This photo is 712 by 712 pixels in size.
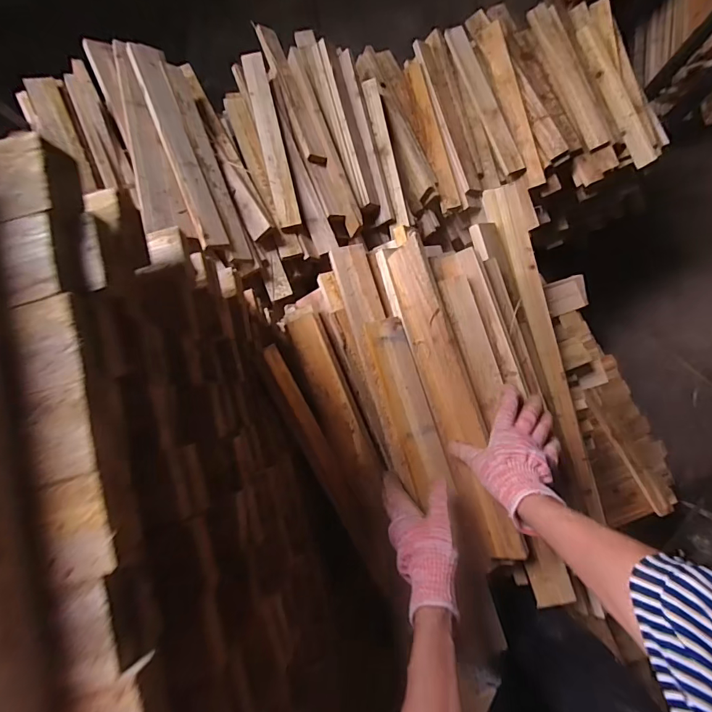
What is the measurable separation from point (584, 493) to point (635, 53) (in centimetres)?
231.1

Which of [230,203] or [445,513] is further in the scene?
[230,203]

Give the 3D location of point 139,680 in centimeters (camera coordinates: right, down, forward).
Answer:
(-11.1, 16.6, 20.6)

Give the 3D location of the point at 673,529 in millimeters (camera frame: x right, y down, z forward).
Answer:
(1377, 751, 1749)

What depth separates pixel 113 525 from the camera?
0.216 meters

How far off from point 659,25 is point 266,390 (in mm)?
2482

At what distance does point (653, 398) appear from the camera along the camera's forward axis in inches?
73.44

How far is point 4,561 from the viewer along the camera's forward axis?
0.196 metres

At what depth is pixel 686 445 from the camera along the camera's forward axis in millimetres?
1805

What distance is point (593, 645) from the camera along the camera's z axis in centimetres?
46.9

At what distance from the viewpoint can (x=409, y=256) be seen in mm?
572

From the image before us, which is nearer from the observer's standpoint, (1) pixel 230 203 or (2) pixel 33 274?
(2) pixel 33 274

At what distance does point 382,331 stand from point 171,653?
42.9 centimetres

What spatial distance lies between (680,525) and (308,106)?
85.68 inches

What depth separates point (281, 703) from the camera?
1.094 feet

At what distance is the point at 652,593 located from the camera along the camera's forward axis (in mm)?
275

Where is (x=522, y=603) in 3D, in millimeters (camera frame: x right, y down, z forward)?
(245, 363, 592)

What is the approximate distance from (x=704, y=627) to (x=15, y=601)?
379mm

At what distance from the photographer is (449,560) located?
1.407 ft

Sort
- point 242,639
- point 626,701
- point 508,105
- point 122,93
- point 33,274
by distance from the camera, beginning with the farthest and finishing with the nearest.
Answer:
1. point 508,105
2. point 122,93
3. point 626,701
4. point 242,639
5. point 33,274

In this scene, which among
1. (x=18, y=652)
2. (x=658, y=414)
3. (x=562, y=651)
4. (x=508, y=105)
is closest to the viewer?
(x=18, y=652)

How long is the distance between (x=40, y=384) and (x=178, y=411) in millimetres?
114
